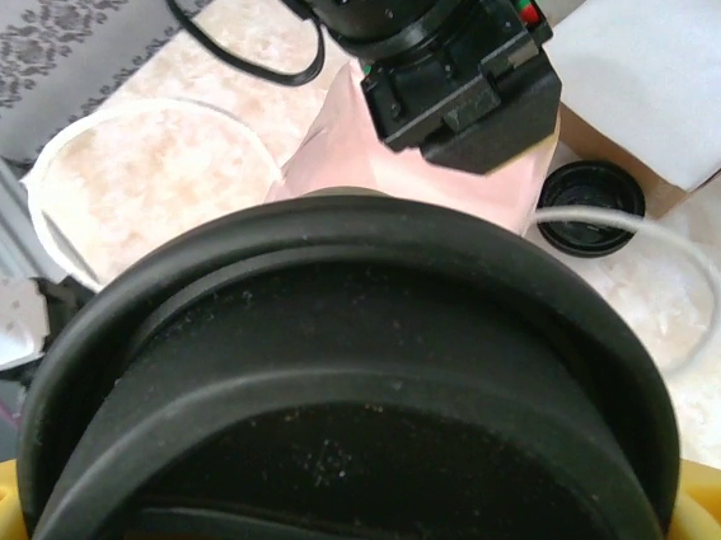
Compute the depth of the surface at (200, 334) in camera coordinates. Answer in centimeters. about 6.0 centimeters
Verify: the surface at (588, 118) has smaller depth from the camera than the surface at (66, 182). Answer yes or no. yes
Depth to the surface at (618, 65), please. Answer in centimeters. about 47.4 centimeters
At what distance from the camera does the surface at (136, 121) appear, in centimeters? about 60.3 centimeters
Does the surface at (450, 210) fall at a range of less than 9.6 centimeters from the camera? Answer yes or no. yes
Estimate how far from the lens the surface at (664, 97) is. Answer in centimeters. about 45.8 centimeters
Tell me how far it is between the surface at (588, 118) and the surface at (136, 121). Answer in centimeters. about 50.4 centimeters
